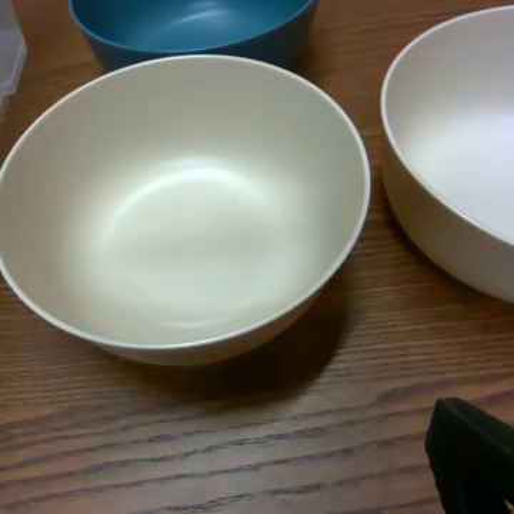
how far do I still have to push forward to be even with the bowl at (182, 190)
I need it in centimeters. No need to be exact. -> approx. 20cm
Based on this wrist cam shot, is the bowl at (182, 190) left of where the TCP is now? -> yes
